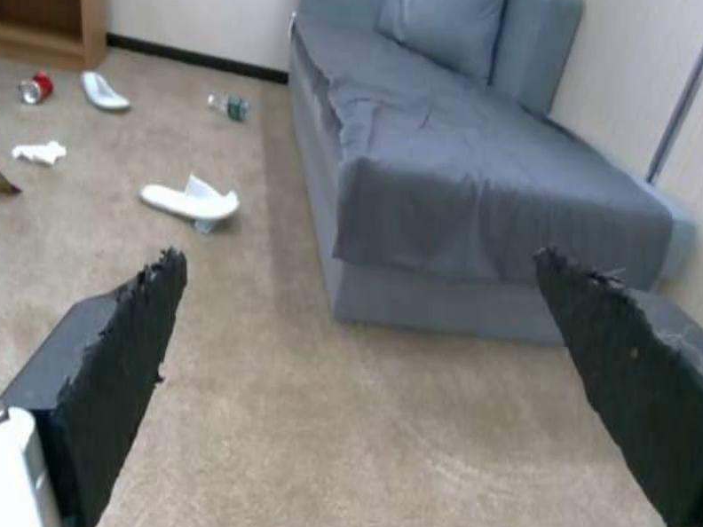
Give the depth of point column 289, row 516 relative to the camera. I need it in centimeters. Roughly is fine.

58

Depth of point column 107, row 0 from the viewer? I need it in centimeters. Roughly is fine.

183

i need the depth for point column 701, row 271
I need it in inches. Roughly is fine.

39

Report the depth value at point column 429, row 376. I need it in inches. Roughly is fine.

34

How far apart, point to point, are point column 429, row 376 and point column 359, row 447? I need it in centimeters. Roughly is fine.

22

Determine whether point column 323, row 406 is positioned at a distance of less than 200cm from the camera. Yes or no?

Yes

